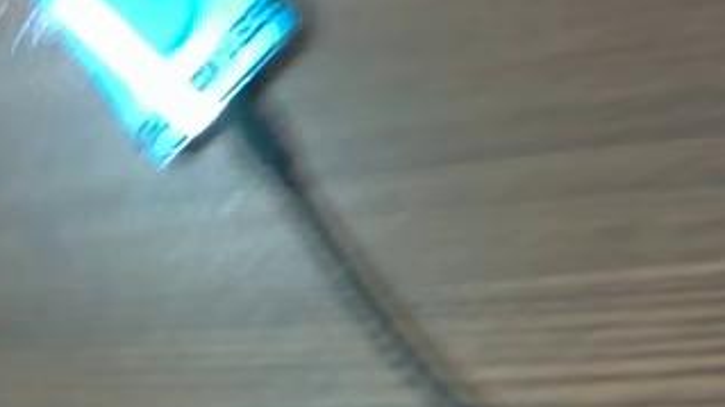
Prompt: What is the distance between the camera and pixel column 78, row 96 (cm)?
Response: That's 27.2 cm.

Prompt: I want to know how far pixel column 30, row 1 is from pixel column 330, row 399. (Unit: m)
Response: approx 0.189 m

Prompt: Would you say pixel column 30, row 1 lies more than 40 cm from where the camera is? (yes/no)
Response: No.

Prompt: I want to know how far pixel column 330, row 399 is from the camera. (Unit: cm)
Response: The camera is 24.2 cm from pixel column 330, row 399.

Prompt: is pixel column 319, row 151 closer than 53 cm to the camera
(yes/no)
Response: Yes.

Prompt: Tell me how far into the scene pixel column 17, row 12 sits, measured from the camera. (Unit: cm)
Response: Somewhere near 28.1 cm.

